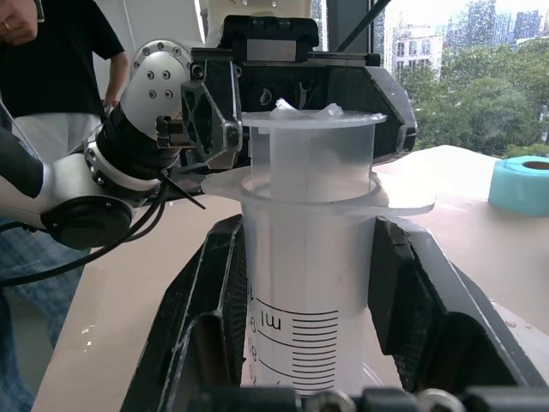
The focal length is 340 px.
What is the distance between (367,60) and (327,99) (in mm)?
20

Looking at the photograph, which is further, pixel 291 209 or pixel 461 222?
pixel 461 222

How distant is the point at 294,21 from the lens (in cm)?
13.0

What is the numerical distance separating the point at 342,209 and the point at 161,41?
19.8 cm

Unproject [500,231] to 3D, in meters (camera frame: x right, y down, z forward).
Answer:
(0.295, 0.033, 0.426)

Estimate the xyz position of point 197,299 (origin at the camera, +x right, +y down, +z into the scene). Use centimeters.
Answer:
(-1.4, 1.8, 6.4)

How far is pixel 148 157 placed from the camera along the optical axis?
250 millimetres

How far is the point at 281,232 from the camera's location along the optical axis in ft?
0.267

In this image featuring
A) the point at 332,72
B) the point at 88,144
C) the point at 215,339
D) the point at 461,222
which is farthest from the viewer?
the point at 461,222

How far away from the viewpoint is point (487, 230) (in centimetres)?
43.2

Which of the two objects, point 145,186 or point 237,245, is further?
point 145,186

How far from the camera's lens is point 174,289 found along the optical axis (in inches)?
2.66

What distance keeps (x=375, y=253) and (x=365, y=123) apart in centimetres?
3.2

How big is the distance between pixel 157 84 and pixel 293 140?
16.7 cm

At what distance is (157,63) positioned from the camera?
0.208 meters

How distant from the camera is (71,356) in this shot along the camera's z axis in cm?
30.1

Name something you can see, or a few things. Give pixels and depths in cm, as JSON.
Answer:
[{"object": "syringe", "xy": [310, 283], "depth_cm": 8.4}]

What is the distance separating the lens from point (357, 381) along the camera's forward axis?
0.099 m
